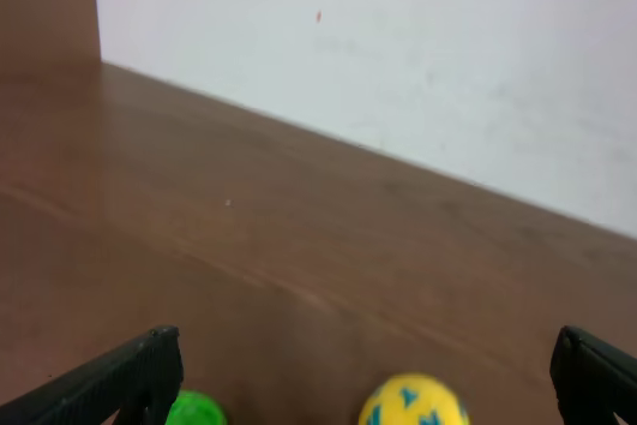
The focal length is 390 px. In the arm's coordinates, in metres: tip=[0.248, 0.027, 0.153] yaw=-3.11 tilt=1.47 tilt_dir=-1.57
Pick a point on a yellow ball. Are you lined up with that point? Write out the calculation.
Yellow ball: at (413, 401)
Where the gripper would land, going straight down: below the image
Error right in the image ≈ 0.057 m
Error up in the image ≈ 0.056 m
Image right, in the arm's axes = (cos(yaw), sin(yaw)) = (cos(-3.11), sin(-3.11)) = (-1.000, -0.032)
Image up, in the arm's axes = (-sin(yaw), cos(yaw)) = (0.032, -1.000)
Move = error right * image right + error up * image up = 0.057 * (-1.000, -0.032) + 0.056 * (0.032, -1.000) = (-0.055, -0.058) m
Goal = tip + move = (0.248, 0.027) + (-0.055, -0.058) = (0.193, -0.031) m
Distance to move = sqrt((-0.055)^2 + (-0.058)^2) = 0.080 m
Lined up (within 0.02 m)? 0.080 >= 0.02, so no
